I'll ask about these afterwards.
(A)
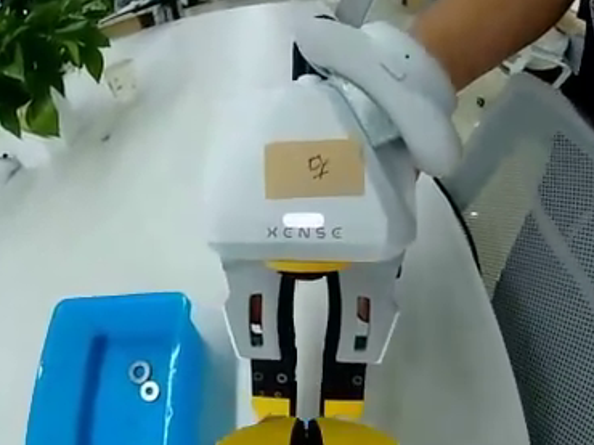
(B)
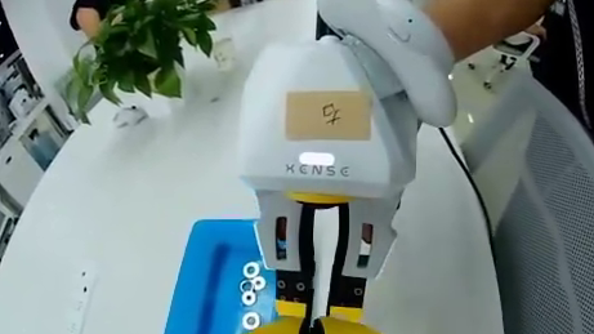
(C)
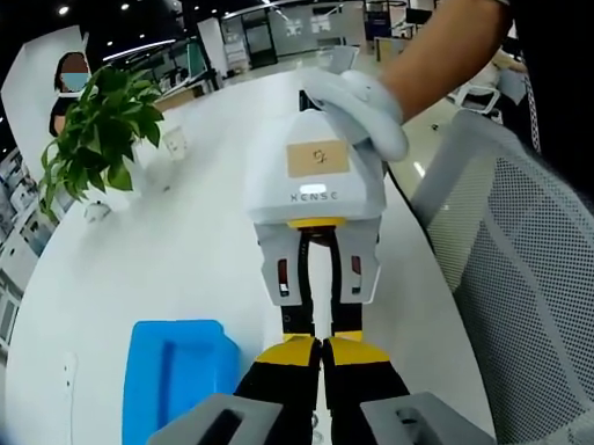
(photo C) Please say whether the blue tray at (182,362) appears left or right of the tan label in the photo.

Left.

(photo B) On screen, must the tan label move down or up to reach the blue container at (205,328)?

Down.

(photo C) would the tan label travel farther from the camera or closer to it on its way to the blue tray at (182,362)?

Farther.

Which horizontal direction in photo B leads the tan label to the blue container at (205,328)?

Left.

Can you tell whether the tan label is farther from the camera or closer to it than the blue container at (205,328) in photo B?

Closer.

